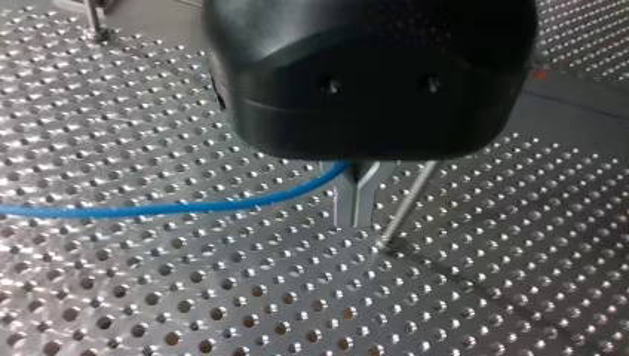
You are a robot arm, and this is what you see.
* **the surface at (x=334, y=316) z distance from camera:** 28.8 cm
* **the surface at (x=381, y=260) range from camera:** 31.8 cm
